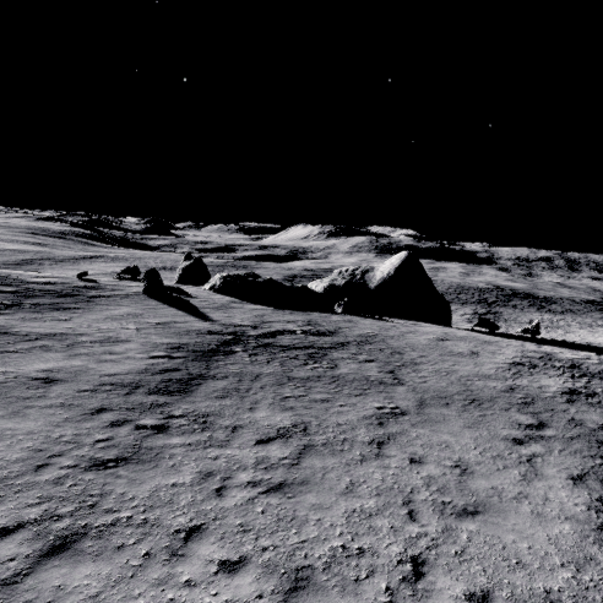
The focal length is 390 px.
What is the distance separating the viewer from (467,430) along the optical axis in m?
12.6

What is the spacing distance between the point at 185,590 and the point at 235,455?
389 cm

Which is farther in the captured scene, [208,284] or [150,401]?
[208,284]

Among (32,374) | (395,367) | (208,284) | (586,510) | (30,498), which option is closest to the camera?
(30,498)

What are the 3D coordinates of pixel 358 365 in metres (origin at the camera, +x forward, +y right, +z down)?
(17.69, 2.51, 2.94)

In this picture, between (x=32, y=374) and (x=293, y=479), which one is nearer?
(x=293, y=479)

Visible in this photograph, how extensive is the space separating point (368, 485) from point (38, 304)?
20564 mm

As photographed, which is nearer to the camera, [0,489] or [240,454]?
[0,489]

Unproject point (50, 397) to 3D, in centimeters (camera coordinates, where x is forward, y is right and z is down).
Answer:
(1173, -779, 302)

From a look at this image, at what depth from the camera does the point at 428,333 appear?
84.4ft

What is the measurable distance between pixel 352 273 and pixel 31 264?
60.8m

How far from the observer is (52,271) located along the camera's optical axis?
6393 cm

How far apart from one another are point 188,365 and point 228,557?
955 centimetres

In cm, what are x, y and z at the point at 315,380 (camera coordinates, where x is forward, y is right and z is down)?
(1546, 52, 317)

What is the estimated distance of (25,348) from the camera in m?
15.2

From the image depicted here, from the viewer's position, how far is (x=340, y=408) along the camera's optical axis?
13.2 m

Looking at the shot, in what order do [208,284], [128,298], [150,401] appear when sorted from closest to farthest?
[150,401] → [128,298] → [208,284]

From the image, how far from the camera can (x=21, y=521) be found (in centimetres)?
694

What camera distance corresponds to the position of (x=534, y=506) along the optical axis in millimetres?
9122

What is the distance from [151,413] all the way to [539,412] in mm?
13582

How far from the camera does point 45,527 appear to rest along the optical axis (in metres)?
6.87

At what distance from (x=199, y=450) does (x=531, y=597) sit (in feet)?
24.0

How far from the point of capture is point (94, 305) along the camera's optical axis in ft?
73.0
